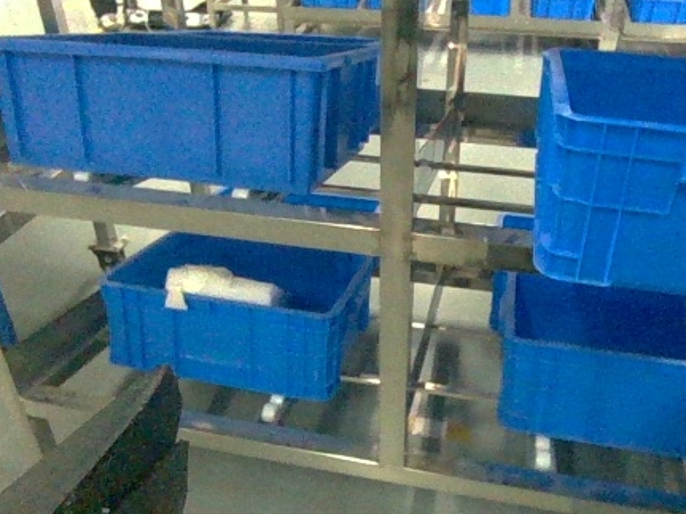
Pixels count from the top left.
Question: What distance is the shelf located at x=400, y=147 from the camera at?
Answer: 691 mm.

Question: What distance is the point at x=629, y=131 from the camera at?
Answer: 518 mm.

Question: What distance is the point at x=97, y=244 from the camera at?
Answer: 1838 mm.

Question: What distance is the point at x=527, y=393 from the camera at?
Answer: 982 mm.

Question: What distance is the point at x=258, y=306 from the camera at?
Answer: 1043 mm.

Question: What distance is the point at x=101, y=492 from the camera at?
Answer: 79 mm.

